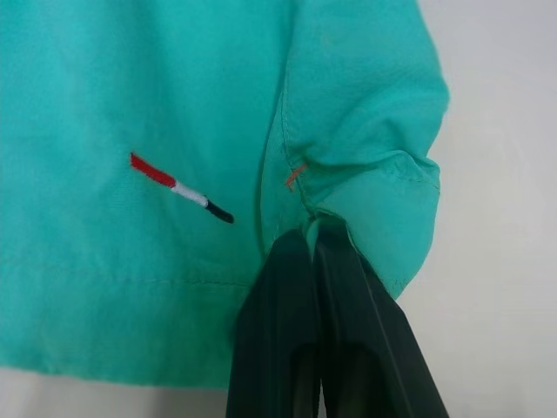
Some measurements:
In the comparison between the spot at pixel (171, 212) and the spot at pixel (328, 405), the closer to the camera is the spot at pixel (328, 405).
The distance from the camera to the spot at pixel (279, 176) is 99 mm.
The straight-line distance between the spot at pixel (171, 212) and the spot at pixel (221, 291) is 25 mm.
The range offset of the spot at pixel (221, 291) beyond the spot at pixel (255, 298) is 21 mm.
The spot at pixel (204, 307) has a depth from the camera of 87 mm.
The spot at pixel (116, 292) appears at a camera distance of 86 mm.
